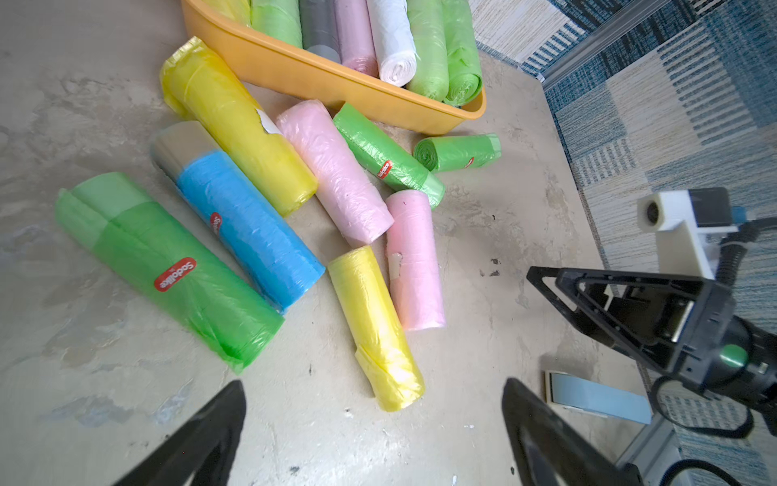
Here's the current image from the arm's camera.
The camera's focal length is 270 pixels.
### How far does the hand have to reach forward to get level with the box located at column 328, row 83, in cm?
22.8

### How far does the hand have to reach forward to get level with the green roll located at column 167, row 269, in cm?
7.9

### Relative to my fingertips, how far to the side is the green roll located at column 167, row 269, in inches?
left: 5.1

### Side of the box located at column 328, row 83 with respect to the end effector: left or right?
left

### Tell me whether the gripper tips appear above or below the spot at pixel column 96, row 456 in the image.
above

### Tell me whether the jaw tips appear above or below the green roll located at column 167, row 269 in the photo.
below

